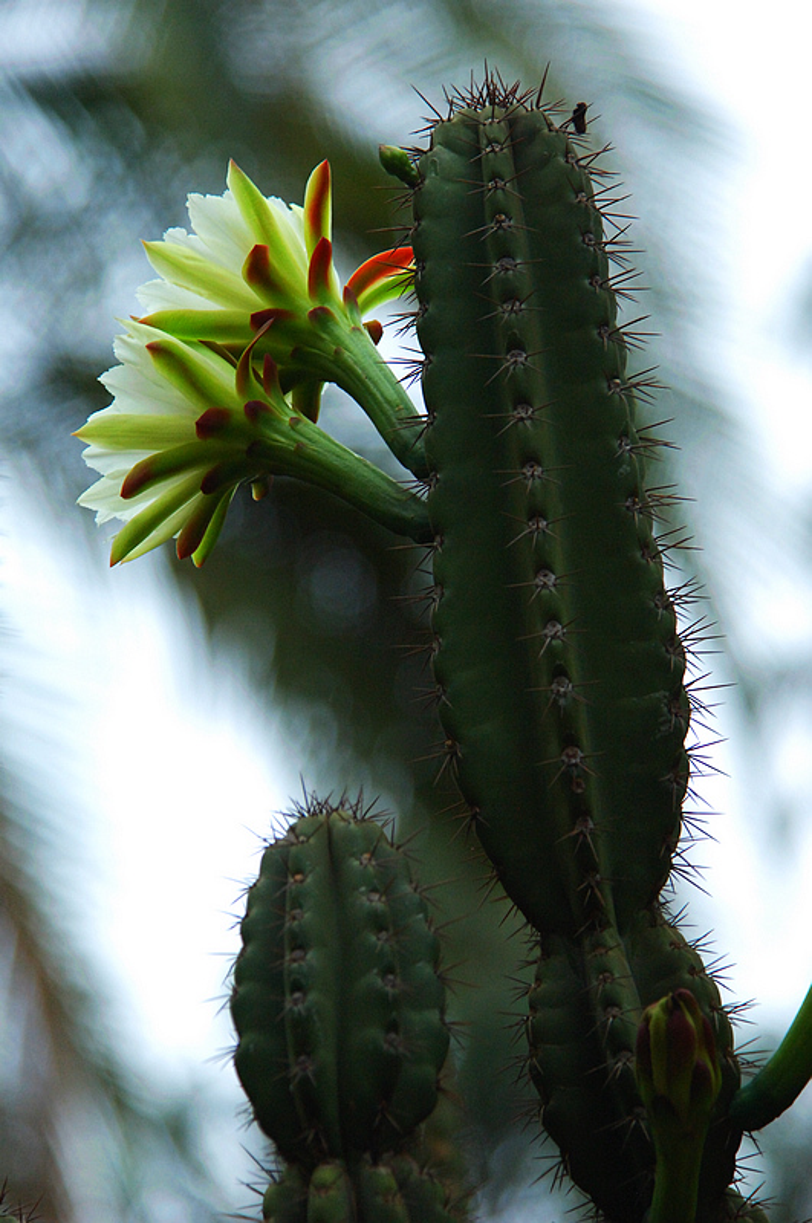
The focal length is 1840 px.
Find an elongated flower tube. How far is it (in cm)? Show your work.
Position in the image: (211, 448)
Edge pixels: (86, 424), (419, 500)
Apparent size = √((419 − 86)² + (500 − 424)²) = 342 px
Physical size ≈ 16.1 cm
Distance = focal length × physical size / apparent size = 1840 × 16.1 / 342 = 86.6 cm
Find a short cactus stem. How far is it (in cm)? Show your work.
Position in the image: (338, 994)
Edge pixels: (332, 807), (350, 1168)
Apparent size = √((350 − 332)² + (1168 − 807)²) = 361 px
Physical size ≈ 17.7 cm
Distance = focal length × physical size / apparent size = 1840 × 17.7 / 361 = 90.2 cm
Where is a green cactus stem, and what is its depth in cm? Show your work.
Position in the image: (546, 525)
Edge pixels: (491, 103), (589, 916)
Apparent size = √((589 − 491)² + (916 − 103)²) = 819 px
Physical size ≈ 36.2 cm
Distance = focal length × physical size / apparent size = 1840 × 36.2 / 819 = 81.3 cm
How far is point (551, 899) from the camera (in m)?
0.792
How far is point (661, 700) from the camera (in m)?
0.799
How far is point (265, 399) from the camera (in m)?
0.865
